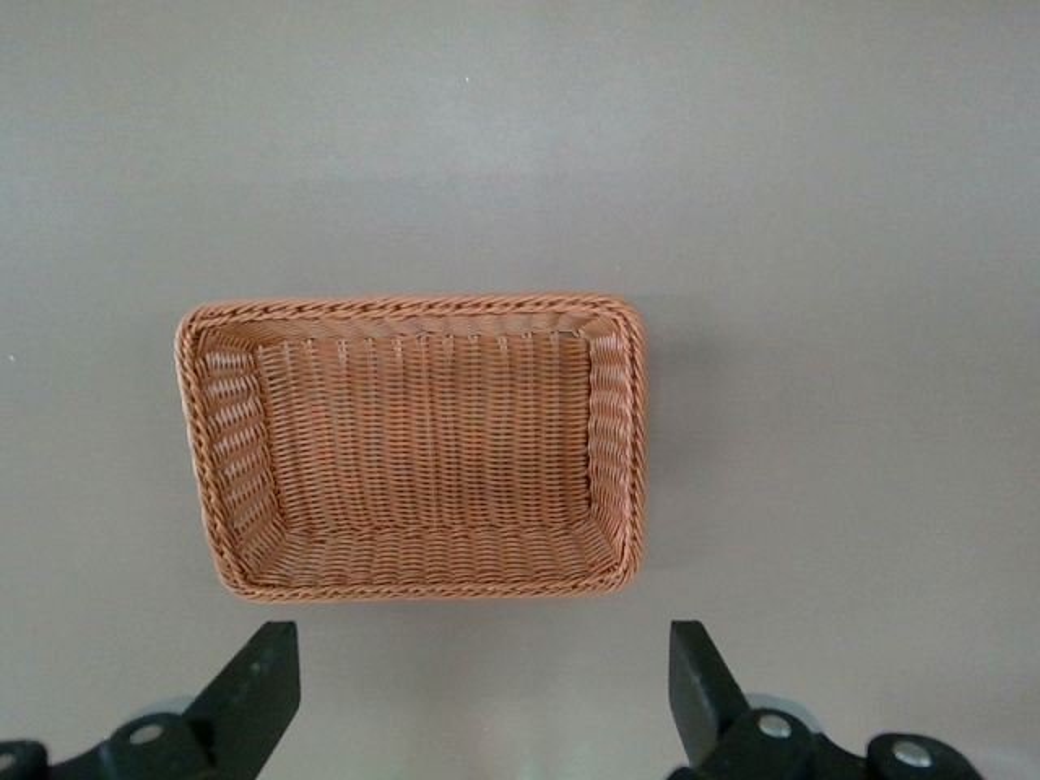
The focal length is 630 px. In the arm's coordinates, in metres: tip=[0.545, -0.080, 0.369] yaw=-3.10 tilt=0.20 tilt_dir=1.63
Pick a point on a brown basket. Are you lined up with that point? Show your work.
Brown basket: pixel (395, 447)
Spot straight below the gripper: (509, 347)
Error right in the image ~ -0.099 m
Error up in the image ~ -0.084 m
Image right, in the arm's axes = (cos(yaw), sin(yaw)) = (cos(-3.10), sin(-3.10)) = (-0.999, -0.042)
Image up, in the arm's axes = (-sin(yaw), cos(yaw)) = (0.042, -0.999)
Move = error right * image right + error up * image up = -0.099 * (-0.999, -0.042) + (-0.084) * (0.042, -0.999) = (0.095, 0.088) m
Goal = tip + move = (0.545, -0.080) + (0.095, 0.088) = (0.640, 0.008) m
Distance to move = sqrt(0.095**2 + 0.088**2) = 0.129 m
Lined up (within 0.02 m)? 0.129 >= 0.02, so no
